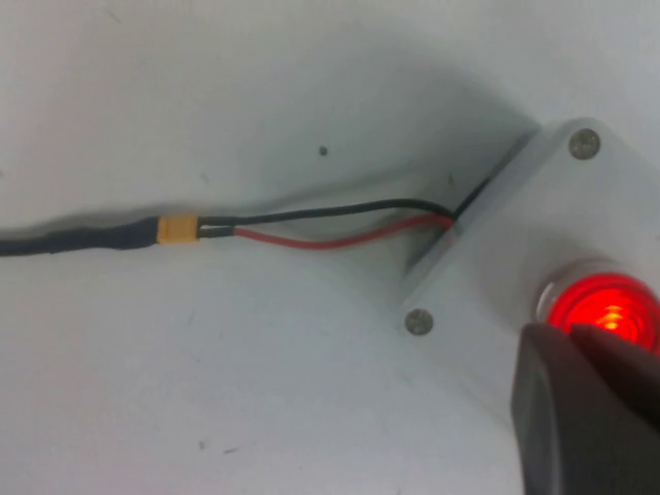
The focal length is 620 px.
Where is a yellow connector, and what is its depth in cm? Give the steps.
Pixel: (178, 229)
Edges: (158, 229), (197, 229)
Span in the image = 197 − 158 = 39 px
Physical span ≈ 1.6 cm
Depth = focal length × physical span ÷ span in the image = 620 × 1.6 ÷ 39 = 25.4 cm
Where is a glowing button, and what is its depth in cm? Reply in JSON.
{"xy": [608, 306], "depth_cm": 14.7}
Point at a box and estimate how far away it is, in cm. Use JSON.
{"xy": [516, 259], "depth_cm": 16.1}
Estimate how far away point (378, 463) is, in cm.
24.7
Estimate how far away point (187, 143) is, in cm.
24.8
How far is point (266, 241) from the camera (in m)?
0.246
